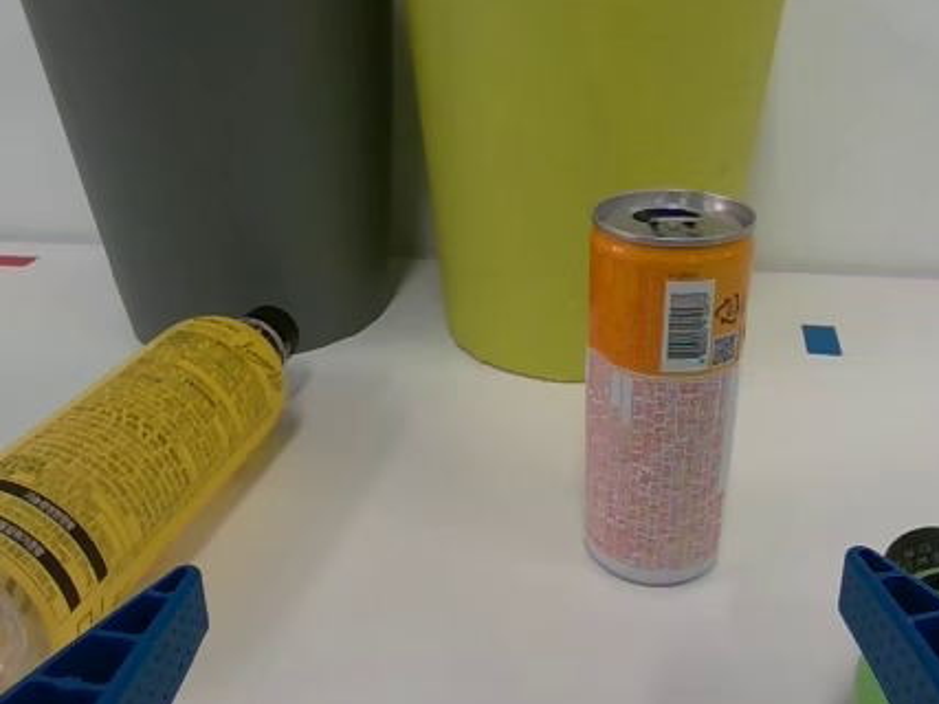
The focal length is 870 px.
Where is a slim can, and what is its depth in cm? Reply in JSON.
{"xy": [667, 386], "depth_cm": 27.2}
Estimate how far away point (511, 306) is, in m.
0.437
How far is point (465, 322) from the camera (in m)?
0.468
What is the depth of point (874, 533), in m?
0.335
